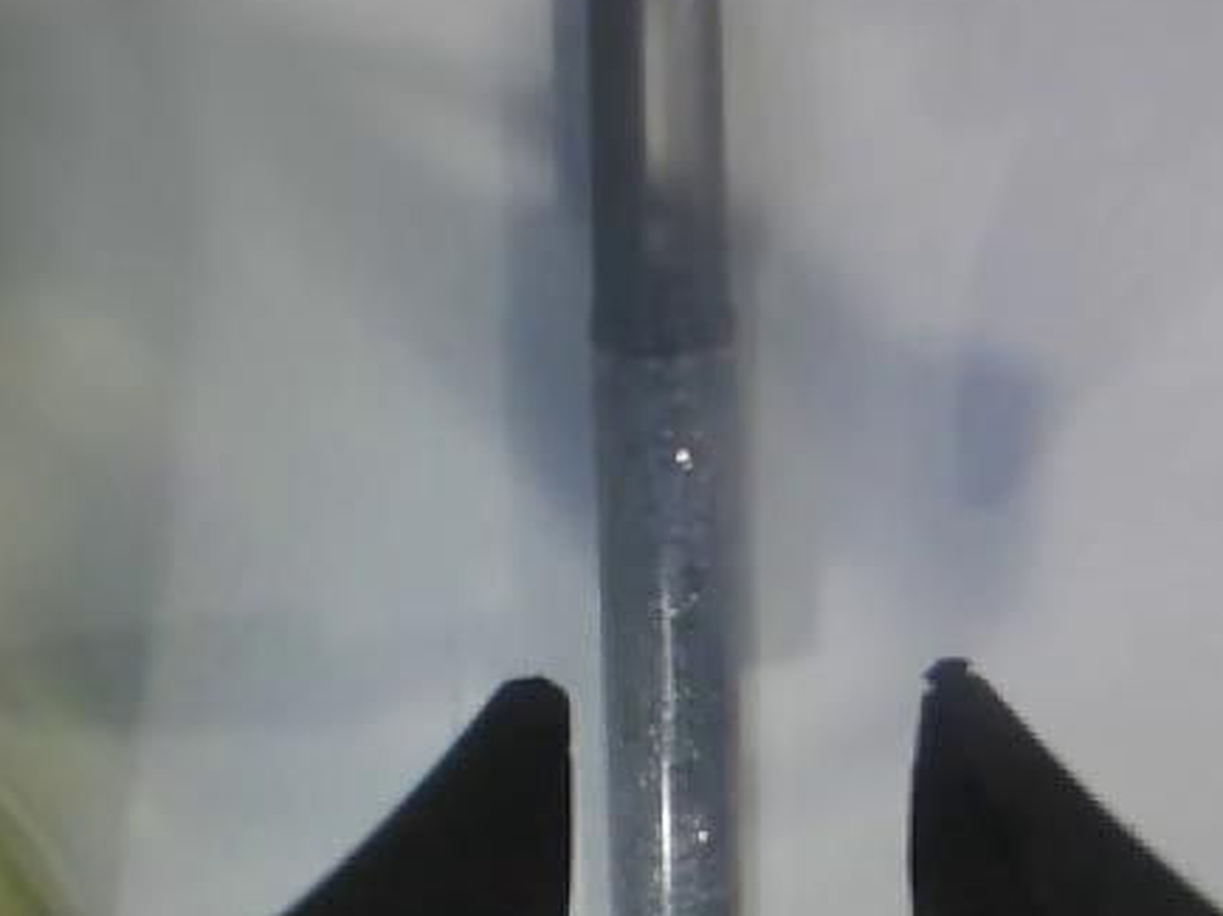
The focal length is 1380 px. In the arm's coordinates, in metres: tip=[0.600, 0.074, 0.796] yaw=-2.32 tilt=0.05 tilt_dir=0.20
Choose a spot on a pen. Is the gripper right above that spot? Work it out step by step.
Pen: pixel (666, 627)
Going straight down, the gripper lands at: (747, 662)
Error right in the image ~ -0.007 m
Error up in the image ~ 0.004 m
Image right, in the arm's axes = (cos(yaw), sin(yaw)) = (cos(-2.32), sin(-2.32)) = (-0.681, -0.732)
Image up, in the arm's axes = (-sin(yaw), cos(yaw)) = (0.732, -0.681)
Move = error right * image right + error up * image up = -0.007 * (-0.681, -0.732) + 0.004 * (0.732, -0.681) = (0.008, 0.002) m
Target = tip + move = (0.600, 0.074) + (0.008, 0.002) = (0.608, 0.076) m
Distance to move = sqrt(0.008**2 + 0.002**2) = 0.008 m
Lined up (within 0.02 m)? 0.008 < 0.02, so yes
